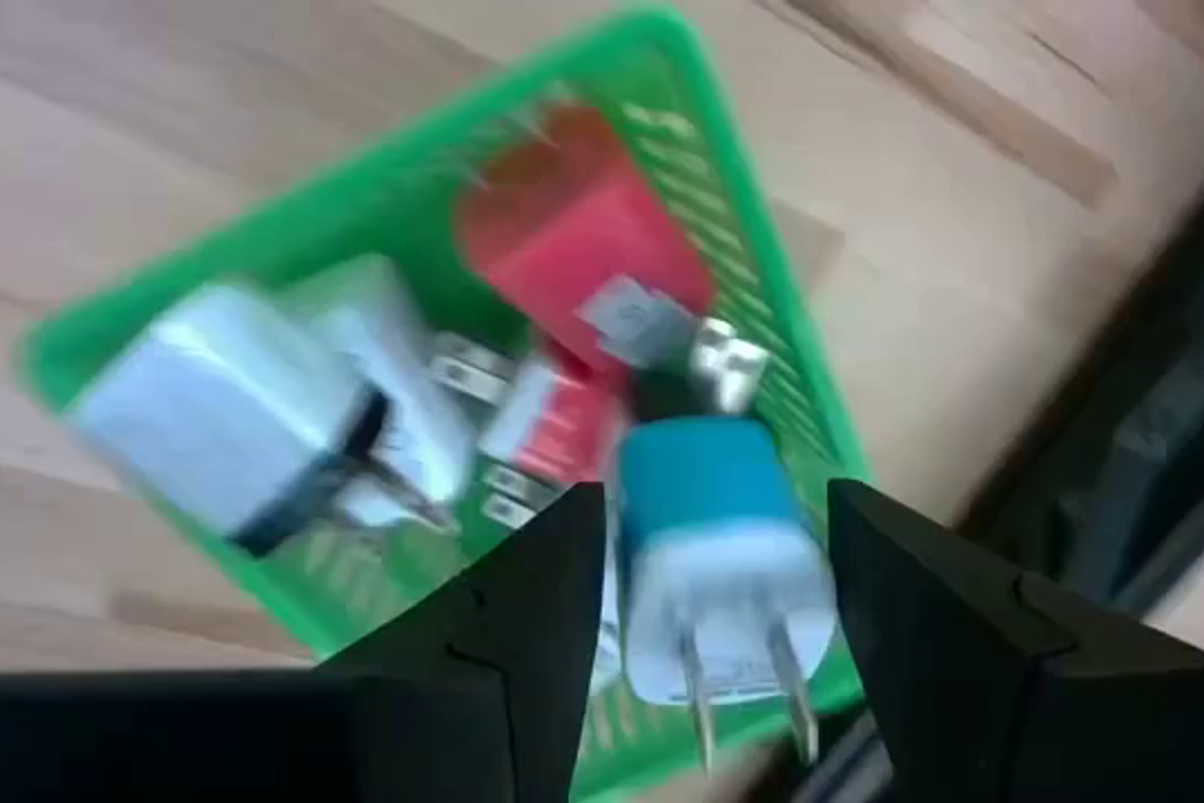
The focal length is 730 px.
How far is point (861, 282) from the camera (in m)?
0.186
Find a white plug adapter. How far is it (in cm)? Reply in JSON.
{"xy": [232, 415], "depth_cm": 10.4}
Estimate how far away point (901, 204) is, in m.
0.178
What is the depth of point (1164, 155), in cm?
18.2
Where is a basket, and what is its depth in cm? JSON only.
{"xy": [302, 583], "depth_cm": 13.9}
